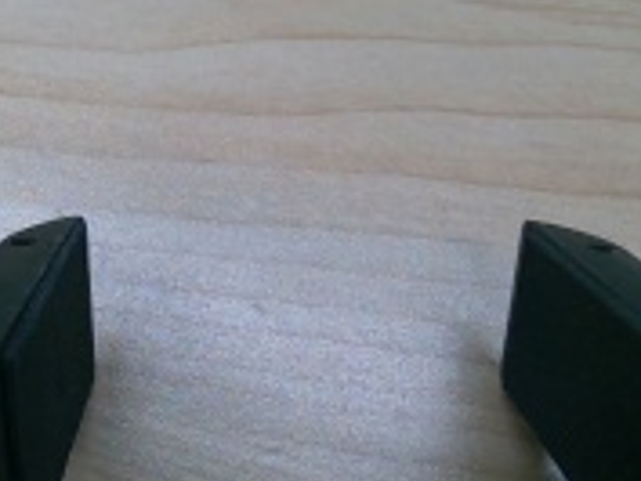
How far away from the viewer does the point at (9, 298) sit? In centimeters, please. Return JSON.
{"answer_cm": 7.3}
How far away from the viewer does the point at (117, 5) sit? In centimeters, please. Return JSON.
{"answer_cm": 14.0}
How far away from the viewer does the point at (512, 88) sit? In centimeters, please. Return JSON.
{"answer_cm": 13.9}
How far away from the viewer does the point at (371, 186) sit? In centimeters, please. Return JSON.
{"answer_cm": 12.6}
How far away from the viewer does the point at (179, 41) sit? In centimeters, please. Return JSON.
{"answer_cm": 13.7}
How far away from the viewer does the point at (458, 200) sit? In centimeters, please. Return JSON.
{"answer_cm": 12.7}
